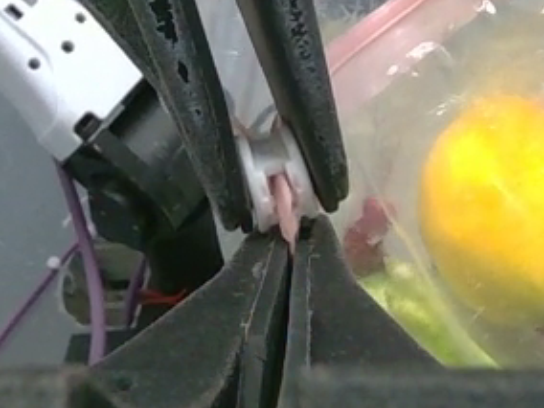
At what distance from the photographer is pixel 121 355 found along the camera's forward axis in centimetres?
8.7

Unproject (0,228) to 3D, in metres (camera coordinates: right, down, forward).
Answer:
(-0.197, 0.017, 0.625)

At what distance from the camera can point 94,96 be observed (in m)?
0.41

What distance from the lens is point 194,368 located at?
82mm

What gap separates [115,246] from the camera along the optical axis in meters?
0.51

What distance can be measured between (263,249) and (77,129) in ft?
1.01

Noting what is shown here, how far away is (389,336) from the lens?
3.54 inches

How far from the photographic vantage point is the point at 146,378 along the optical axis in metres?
0.08

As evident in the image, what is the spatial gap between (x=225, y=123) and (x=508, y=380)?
9.1 centimetres

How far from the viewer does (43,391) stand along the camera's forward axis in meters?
0.04

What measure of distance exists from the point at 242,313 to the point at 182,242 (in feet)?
1.25

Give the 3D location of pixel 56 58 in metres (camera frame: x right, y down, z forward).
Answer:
(-0.105, -0.072, 0.409)

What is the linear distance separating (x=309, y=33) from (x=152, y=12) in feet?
0.07

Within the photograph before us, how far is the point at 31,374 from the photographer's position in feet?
0.12

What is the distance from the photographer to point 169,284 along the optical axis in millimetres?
509

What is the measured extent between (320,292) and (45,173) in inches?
22.63

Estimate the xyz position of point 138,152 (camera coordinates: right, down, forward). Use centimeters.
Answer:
(-6.5, -2.6, 41.8)

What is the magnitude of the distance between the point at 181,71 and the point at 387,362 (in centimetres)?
5.6
